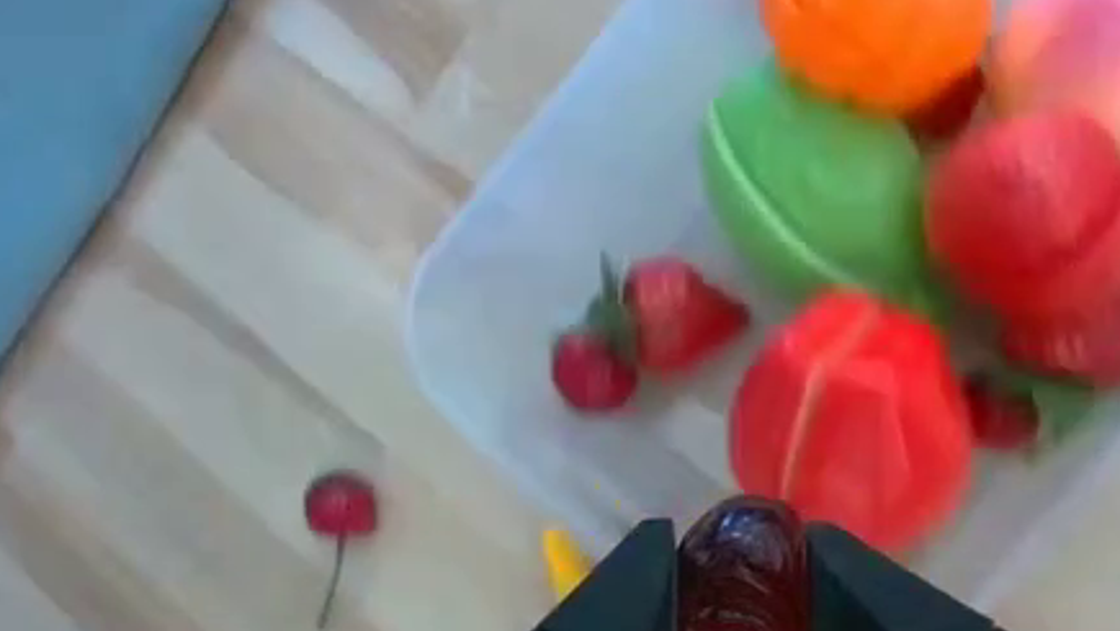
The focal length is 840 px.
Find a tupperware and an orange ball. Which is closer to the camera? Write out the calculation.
Tupperware: at (534, 212), depth ≈ 27.1 cm
Orange ball: at (874, 16), depth ≈ 18.4 cm
Depths: 18.4 < 27.1
Closer to the camera: orange ball
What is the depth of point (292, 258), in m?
0.29
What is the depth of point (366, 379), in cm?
28.1
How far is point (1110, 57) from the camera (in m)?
0.19
